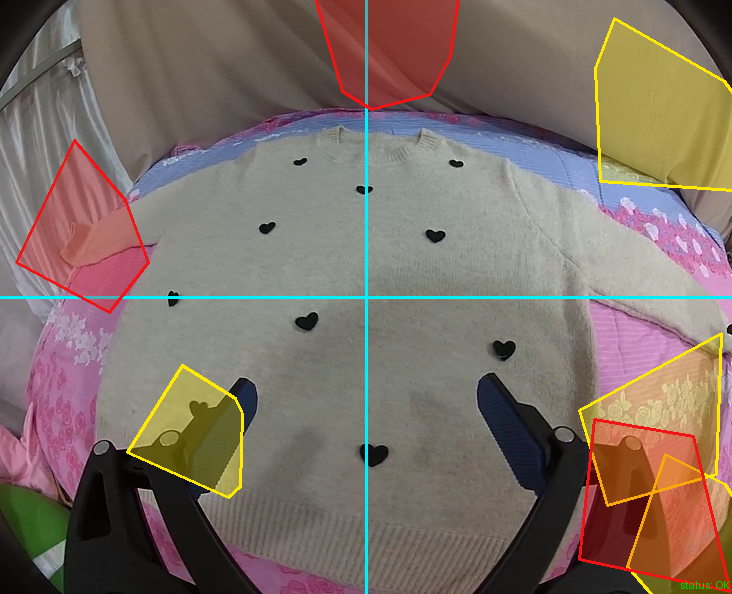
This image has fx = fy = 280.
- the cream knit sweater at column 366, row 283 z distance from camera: 252 millimetres
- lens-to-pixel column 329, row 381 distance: 209 millimetres
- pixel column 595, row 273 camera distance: 230 millimetres
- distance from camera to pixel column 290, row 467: 175 millimetres
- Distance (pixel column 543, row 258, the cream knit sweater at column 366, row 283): 184 millimetres
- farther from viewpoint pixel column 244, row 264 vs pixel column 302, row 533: pixel column 244, row 264
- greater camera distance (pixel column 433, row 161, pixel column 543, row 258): pixel column 433, row 161
